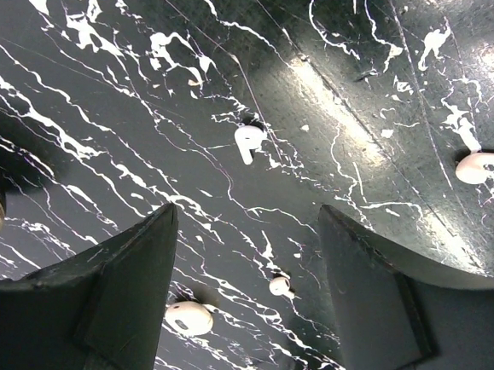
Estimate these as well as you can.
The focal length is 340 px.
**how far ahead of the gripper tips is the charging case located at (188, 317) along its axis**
1.2 inches

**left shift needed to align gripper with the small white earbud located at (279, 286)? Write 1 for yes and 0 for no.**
0

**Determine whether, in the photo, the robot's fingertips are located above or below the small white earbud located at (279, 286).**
above

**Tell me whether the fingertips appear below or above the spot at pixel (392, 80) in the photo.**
below

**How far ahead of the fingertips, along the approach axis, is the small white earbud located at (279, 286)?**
1.4 inches

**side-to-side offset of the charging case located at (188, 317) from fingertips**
2.6 inches left

